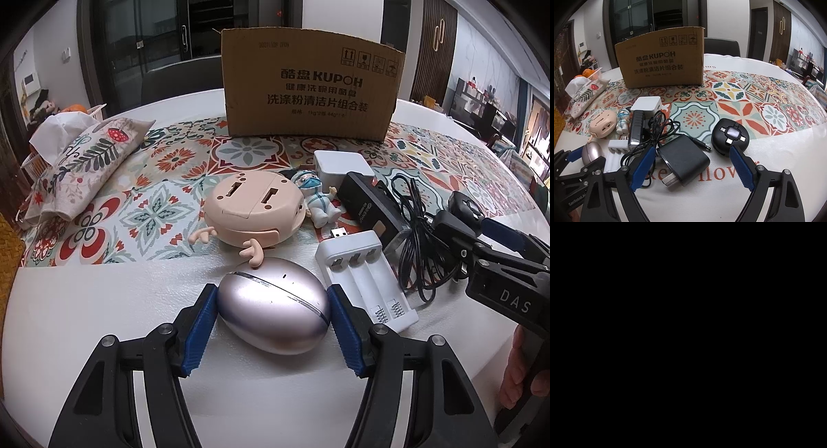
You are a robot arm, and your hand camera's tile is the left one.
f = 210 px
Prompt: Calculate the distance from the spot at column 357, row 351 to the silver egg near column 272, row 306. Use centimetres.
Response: 4.2 centimetres.

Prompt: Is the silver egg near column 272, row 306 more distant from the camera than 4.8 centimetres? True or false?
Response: True.

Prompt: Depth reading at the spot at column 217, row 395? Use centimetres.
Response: 8.9 centimetres.

